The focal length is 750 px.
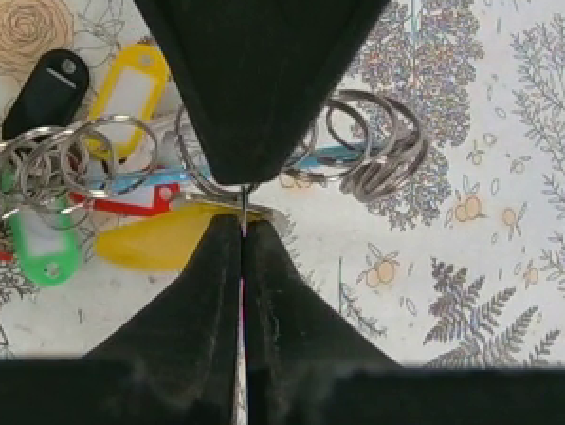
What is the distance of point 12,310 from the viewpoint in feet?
0.913

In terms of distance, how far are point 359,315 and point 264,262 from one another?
235mm

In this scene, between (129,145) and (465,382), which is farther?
(129,145)

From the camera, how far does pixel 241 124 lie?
0.417ft

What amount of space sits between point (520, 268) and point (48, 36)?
0.840ft

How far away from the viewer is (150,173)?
28.9 cm

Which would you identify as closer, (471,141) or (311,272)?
(311,272)

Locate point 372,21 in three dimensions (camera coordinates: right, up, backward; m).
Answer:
(0.013, 0.028, -0.109)

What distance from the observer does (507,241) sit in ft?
1.258

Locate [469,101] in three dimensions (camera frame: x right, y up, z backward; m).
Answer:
(0.093, 0.056, -0.373)

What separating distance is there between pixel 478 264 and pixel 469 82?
91 mm

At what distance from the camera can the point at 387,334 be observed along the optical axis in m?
0.352

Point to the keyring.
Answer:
[241,198]

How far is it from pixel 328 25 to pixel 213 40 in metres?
0.019

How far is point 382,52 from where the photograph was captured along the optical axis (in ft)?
1.149

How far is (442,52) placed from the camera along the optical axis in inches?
14.41

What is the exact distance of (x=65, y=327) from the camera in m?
0.287
